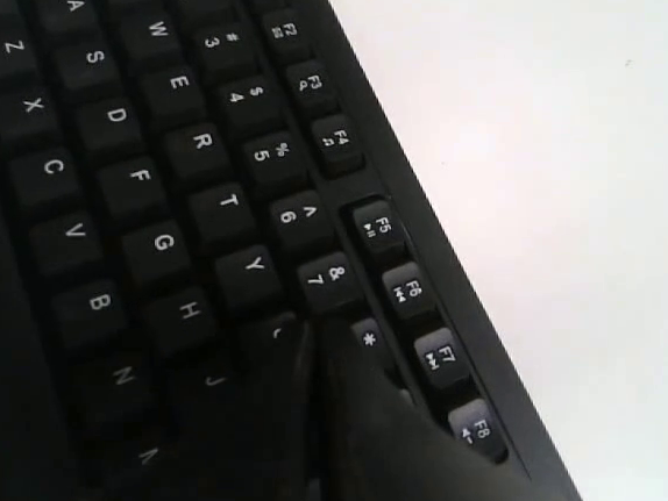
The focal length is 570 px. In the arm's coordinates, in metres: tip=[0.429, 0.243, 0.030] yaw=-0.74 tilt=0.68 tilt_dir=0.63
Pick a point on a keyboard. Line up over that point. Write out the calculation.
Keyboard: pixel (176, 181)
Going straight down, the gripper lands at: (300, 394)
Offset right in the picture ≈ -0.034 m
Offset up in the picture ≈ 0.055 m
Picture right, in the arm's axes = (cos(yaw), sin(yaw)) = (cos(-0.74), sin(-0.74)) = (0.738, -0.674)
Picture up, in the arm's axes = (-sin(yaw), cos(yaw)) = (0.674, 0.738)
Move = offset right × picture right + offset up × picture up = -0.034 × (0.738, -0.674) + 0.055 × (0.674, 0.738) = (0.012, 0.064) m
Target = tip + move = (0.429, 0.243) + (0.012, 0.064) = (0.441, 0.307) m
Distance to move = √(0.012² + 0.064²) = 0.065 m
Lined up to begin with (within 0.02 m)? 0.065 ≥ 0.02, so no
